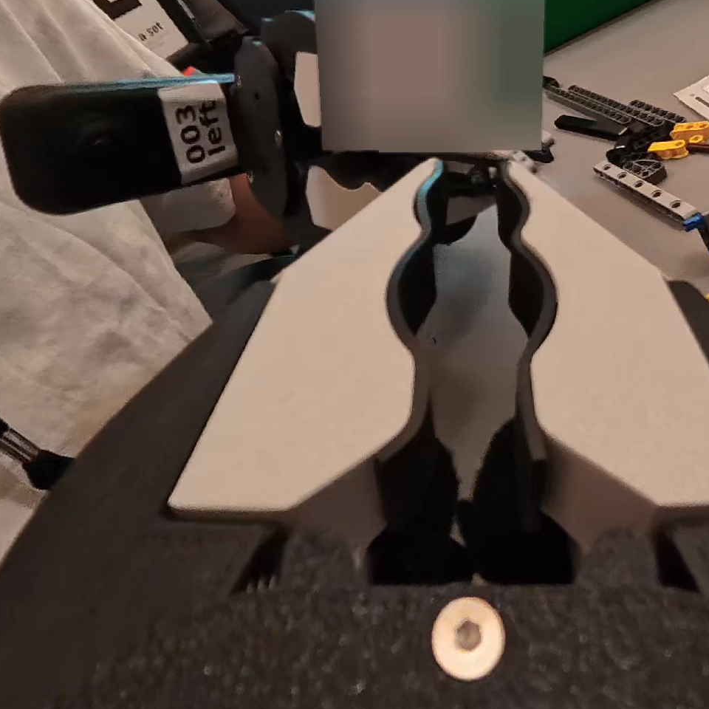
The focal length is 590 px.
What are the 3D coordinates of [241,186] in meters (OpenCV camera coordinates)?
(-0.081, -0.129, 0.458)

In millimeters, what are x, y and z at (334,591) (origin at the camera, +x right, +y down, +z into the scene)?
(-1, 20, 60)

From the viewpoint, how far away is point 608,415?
7.2 cm

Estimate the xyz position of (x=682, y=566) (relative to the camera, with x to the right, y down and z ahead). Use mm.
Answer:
(33, 21, 60)

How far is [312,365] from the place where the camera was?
0.09m

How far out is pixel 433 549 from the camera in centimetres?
24.2

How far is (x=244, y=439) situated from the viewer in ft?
0.26

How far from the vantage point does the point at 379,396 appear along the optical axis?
0.08 metres

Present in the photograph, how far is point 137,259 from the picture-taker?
1.197 ft

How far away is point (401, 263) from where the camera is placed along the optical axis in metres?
0.10

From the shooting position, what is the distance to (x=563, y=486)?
0.231 ft

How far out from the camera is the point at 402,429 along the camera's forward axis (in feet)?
0.25
